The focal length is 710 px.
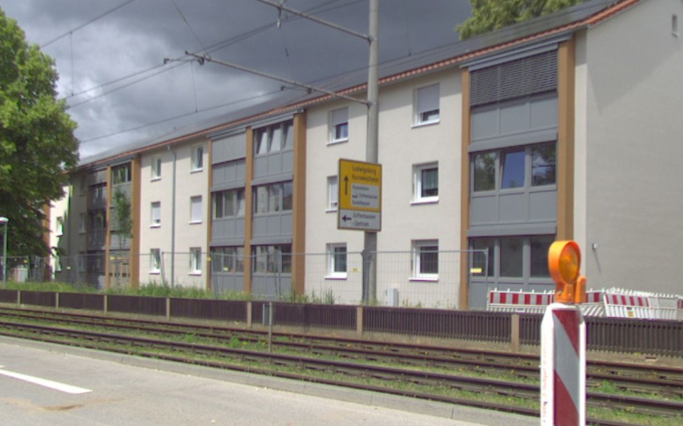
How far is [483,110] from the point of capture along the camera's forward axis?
73.1 feet

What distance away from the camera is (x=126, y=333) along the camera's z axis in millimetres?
18560

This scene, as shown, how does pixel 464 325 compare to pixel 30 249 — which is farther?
pixel 30 249

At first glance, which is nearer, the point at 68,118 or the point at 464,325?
the point at 464,325

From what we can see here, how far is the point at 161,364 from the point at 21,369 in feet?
7.15

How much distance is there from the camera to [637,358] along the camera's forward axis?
11921mm

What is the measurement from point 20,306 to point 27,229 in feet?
46.1

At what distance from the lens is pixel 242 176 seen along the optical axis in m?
32.7

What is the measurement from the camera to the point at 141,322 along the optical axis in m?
22.4

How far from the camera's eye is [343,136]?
31090mm

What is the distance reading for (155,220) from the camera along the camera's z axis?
4037 centimetres

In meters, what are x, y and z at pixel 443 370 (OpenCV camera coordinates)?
(1.63, 2.47, 11.35)

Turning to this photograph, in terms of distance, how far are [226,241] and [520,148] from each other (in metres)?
16.4

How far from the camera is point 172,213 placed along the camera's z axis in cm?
3832

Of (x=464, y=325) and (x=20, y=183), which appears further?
(x=20, y=183)

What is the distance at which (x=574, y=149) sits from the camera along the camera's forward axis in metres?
20.1

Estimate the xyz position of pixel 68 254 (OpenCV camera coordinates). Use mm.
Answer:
(-19533, 2926, 50219)

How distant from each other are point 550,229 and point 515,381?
34.2ft

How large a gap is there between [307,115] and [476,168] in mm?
9457

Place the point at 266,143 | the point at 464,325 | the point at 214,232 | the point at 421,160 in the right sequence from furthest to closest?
the point at 214,232
the point at 266,143
the point at 421,160
the point at 464,325

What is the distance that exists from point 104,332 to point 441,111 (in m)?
12.7

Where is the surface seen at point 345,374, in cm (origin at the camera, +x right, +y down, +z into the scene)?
(5, 242, 1083)

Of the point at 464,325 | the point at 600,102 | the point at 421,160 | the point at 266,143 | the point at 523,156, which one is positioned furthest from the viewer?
the point at 266,143
